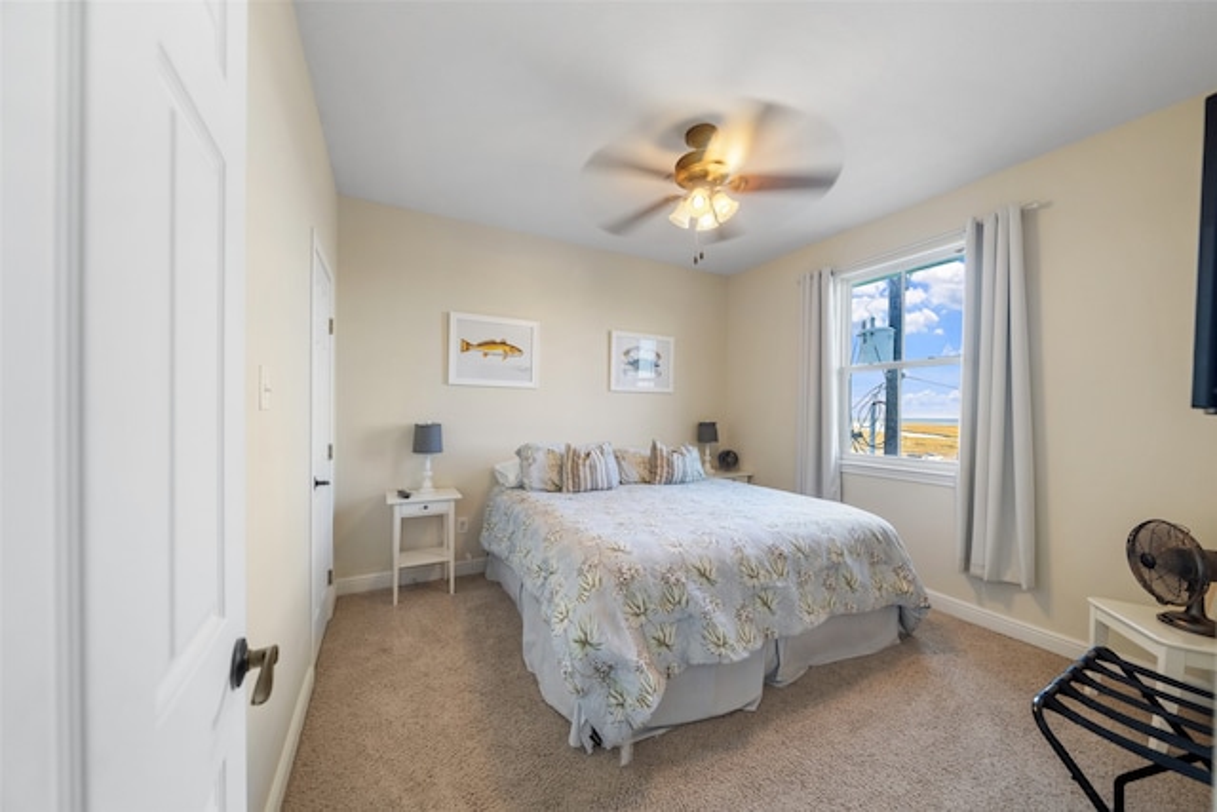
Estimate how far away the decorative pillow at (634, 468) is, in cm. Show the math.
Edges: (615, 461), (650, 461)
Real size ≈ 27.9 cm
Size in the image = 650 − 615 = 35 px
Focal length ≈ 450 px
Depth = focal length × real size / size in the image = 450 × 27.9 / 35 = 358.7 cm
